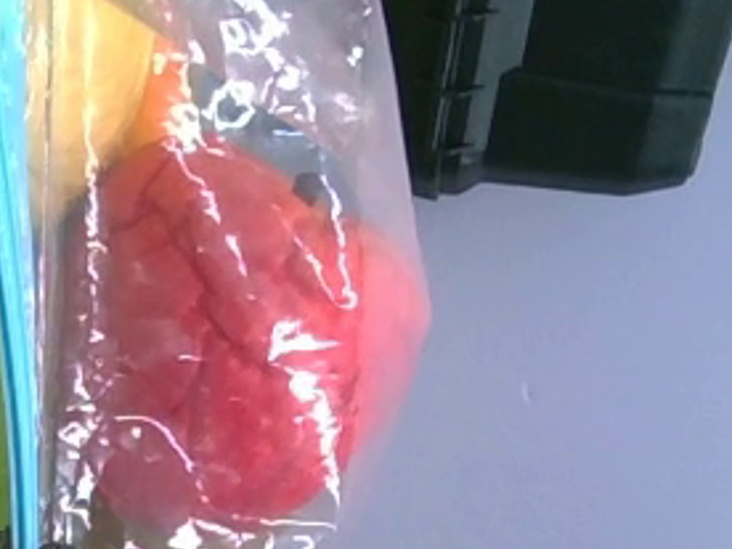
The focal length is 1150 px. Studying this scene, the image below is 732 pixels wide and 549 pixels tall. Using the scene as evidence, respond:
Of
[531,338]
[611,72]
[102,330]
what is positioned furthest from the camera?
[531,338]

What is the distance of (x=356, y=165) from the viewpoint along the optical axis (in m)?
0.20

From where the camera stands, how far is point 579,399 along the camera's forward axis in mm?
668

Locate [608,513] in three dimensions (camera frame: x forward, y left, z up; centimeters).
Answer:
(66.4, -12.8, -13.2)

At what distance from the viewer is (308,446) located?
0.586 feet

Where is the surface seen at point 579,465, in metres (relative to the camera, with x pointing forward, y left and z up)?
(0.667, -0.113, -0.106)

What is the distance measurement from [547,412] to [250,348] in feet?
1.69

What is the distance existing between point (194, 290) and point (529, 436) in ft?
1.71

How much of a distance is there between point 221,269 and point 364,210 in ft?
0.11

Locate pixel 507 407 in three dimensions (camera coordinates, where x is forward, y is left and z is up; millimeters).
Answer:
(671, -75, -75)

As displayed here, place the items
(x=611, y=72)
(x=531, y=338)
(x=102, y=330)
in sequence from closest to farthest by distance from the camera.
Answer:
1. (x=102, y=330)
2. (x=611, y=72)
3. (x=531, y=338)

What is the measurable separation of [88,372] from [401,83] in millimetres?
341

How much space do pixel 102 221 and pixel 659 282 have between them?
0.54 meters

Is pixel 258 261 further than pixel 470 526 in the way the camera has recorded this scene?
No

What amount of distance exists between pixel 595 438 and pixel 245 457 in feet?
1.69

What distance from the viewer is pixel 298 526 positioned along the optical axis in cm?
18.1

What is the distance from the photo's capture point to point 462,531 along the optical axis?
26.47 inches

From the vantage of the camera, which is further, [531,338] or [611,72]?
[531,338]

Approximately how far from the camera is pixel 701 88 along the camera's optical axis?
19.38 inches

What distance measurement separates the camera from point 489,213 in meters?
0.68

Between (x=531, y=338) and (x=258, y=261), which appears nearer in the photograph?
(x=258, y=261)

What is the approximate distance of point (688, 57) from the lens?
0.48 metres

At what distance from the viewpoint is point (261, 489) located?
0.17 meters
